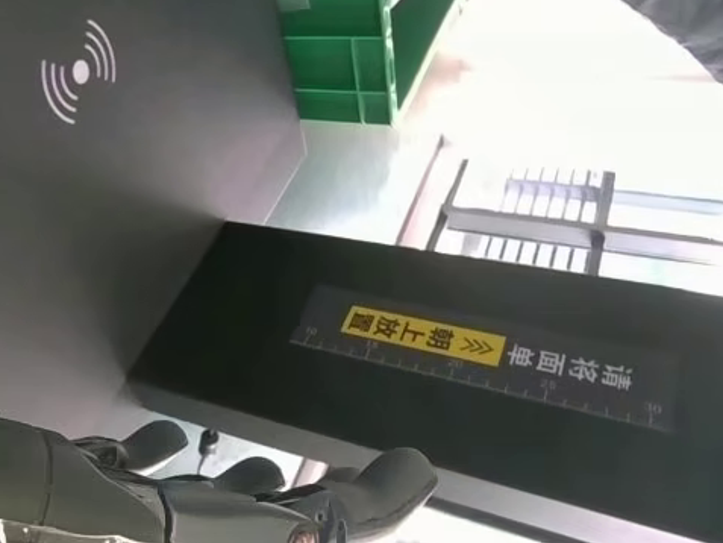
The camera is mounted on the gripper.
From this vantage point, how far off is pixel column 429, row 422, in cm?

35.2 centimeters.

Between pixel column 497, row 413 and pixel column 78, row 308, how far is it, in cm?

23.2 centimeters.

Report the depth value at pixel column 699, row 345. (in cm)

36.5 centimeters.

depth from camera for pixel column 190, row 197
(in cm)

43.1 centimeters.

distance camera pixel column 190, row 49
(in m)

0.411 meters.

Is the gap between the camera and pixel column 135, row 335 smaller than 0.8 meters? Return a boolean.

True

